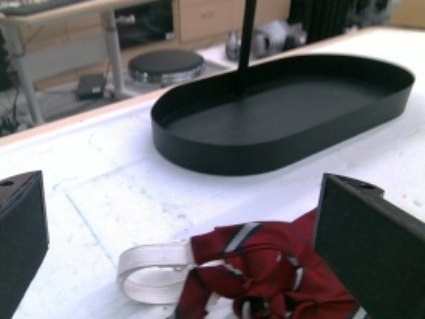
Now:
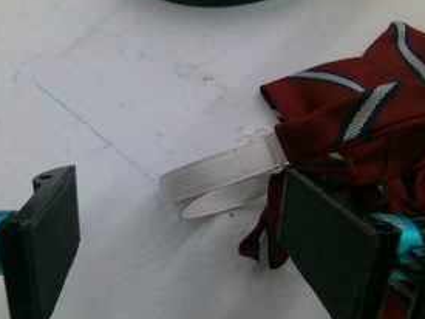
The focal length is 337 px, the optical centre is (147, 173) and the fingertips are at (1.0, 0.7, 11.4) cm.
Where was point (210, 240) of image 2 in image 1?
out of view
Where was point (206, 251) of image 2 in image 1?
out of view
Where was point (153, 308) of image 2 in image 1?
out of view
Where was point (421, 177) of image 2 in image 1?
[301, 307]
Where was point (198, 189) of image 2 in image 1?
[133, 264]
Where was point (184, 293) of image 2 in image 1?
out of view
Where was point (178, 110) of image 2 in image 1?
[154, 231]
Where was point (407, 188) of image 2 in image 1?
[288, 310]
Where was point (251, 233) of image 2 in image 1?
[169, 316]
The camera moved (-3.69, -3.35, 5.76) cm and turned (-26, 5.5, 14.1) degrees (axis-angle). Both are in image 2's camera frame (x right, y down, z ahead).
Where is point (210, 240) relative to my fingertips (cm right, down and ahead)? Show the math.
Same point in image 1: out of view, so can't triangulate
Estimated depth ≈ 13.8 cm
Right of the camera = (x - centre x) · depth / focal length = (210 - 147) · 13.8 / 337 = 2.6 cm
Down from the camera = (y - centre y) · depth / focal length = (240 - 173) · 13.8 / 337 = 2.7 cm
Offset = (right, down, depth) - fingertips = (2.6, 2.7, 13.8) - (1.0, 0.7, 11.4) = (1.6, 2.0, 2.4) cm
Between the fingers? no
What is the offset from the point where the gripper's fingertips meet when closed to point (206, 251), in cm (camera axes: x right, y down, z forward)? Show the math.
Same point in image 1: out of view, so can't triangulate
Estimated depth ≈ 13.6 cm
Right of the camera = (x - centre x) · depth / focal length = (206 - 147) · 13.6 / 337 = 2.4 cm
Down from the camera = (y - centre y) · depth / focal length = (251 - 173) · 13.6 / 337 = 3.1 cm
Offset = (right, down, depth) - fingertips = (2.4, 3.1, 13.6) - (1.0, 0.7, 11.4) = (1.4, 2.4, 2.2) cm
Between the fingers? no
